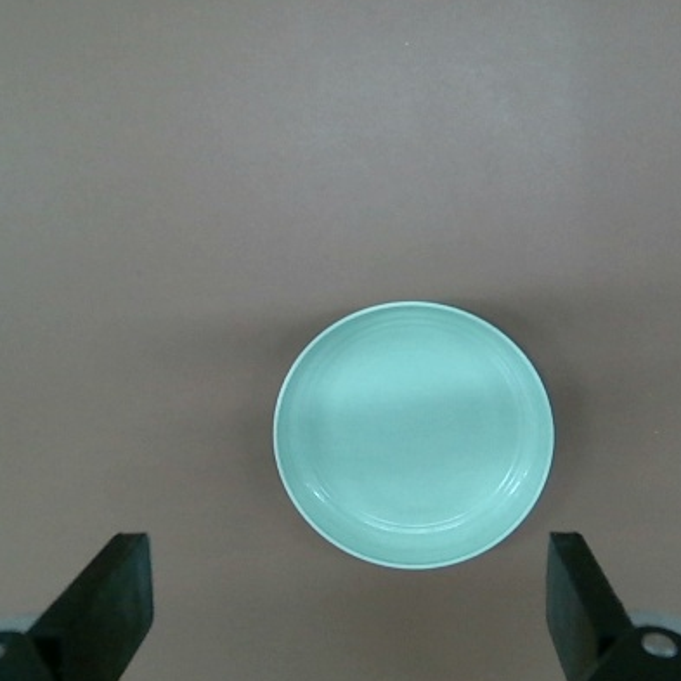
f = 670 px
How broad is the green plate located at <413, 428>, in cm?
The green plate located at <413, 428> has a width of 19.5 centimeters.
